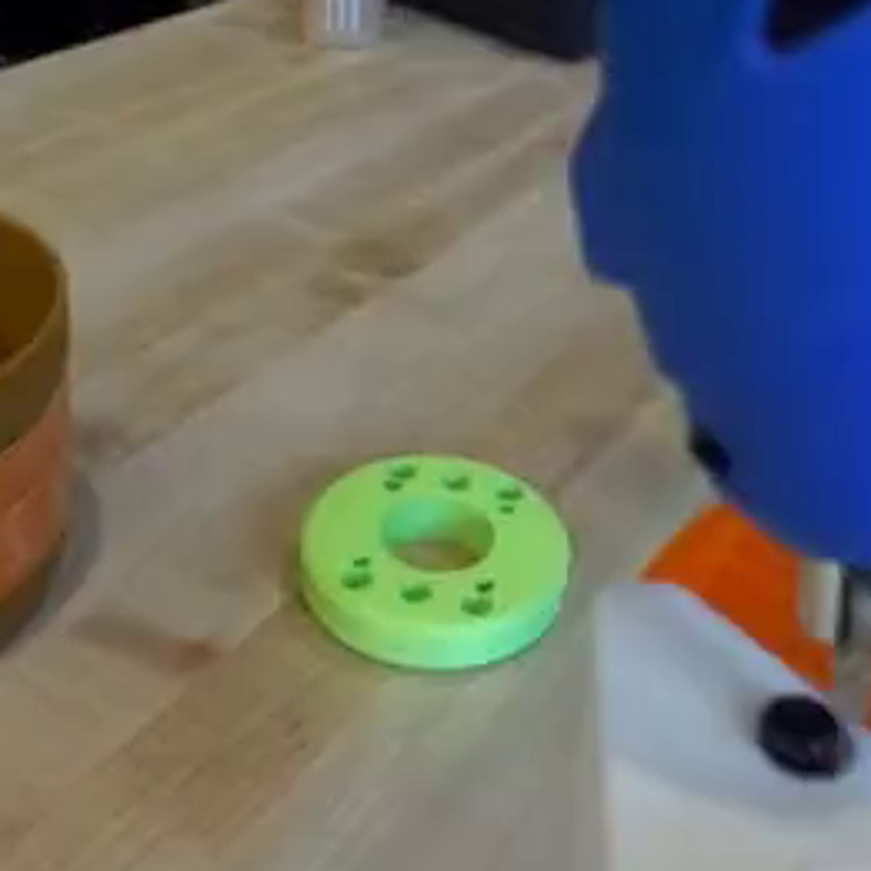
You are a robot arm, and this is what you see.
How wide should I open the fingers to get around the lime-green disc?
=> About 85 mm
